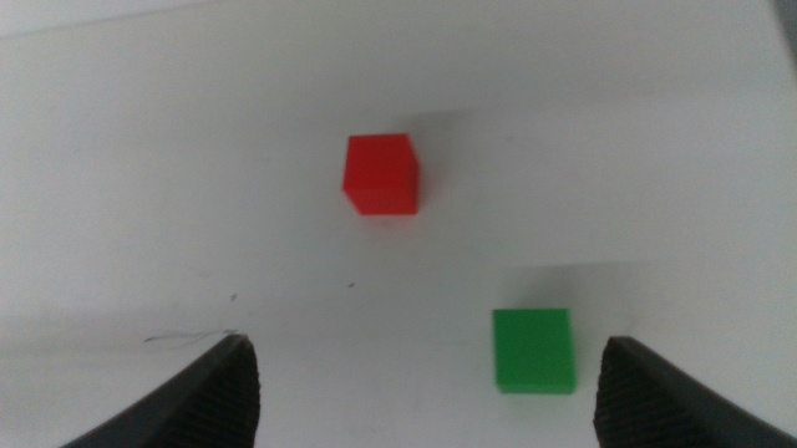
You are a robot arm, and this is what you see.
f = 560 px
1. If the picture were rotated 90 degrees clockwise, would the green cube at pixel (533, 351) appear below or above the red cube at pixel (381, 174)?
Below
2. From the camera's viewpoint, would 'go left of the red cube at pixel (381, 174)' be a good hint for finding the green cube at pixel (533, 351)?
No
